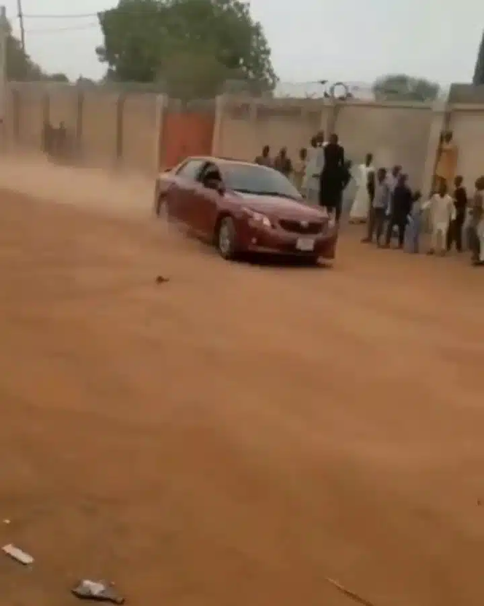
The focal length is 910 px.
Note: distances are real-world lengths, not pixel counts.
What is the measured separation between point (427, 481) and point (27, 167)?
99.7ft

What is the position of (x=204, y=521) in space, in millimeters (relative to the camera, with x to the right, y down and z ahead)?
(-189, 1087, 4535)

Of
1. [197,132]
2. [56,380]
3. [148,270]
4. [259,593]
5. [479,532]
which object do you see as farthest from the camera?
[197,132]

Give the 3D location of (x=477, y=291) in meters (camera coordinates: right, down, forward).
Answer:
(3.24, -0.16, 12.50)

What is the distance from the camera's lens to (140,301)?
32.0 feet

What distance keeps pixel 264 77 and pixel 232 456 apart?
5675cm

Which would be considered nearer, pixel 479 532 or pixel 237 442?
pixel 479 532

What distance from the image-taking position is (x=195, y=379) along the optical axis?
695 centimetres

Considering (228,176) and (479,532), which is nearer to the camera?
(479,532)

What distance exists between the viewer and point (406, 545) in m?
4.46

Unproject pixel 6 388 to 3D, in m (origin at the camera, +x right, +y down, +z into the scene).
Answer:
(-1.66, 0.60, 6.41)

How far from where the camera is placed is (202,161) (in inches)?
589

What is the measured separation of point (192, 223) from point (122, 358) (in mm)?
7311

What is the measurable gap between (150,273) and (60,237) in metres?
3.54

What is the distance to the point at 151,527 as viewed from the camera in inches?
174

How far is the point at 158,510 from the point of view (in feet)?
15.1

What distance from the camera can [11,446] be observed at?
5312mm

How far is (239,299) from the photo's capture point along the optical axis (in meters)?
10.2

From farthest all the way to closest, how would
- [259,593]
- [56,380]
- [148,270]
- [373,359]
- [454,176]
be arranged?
[454,176]
[148,270]
[373,359]
[56,380]
[259,593]

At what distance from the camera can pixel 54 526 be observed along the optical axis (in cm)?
439

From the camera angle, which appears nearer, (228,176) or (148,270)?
(148,270)

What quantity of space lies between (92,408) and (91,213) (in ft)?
43.0

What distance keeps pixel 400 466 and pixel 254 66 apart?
56006 mm
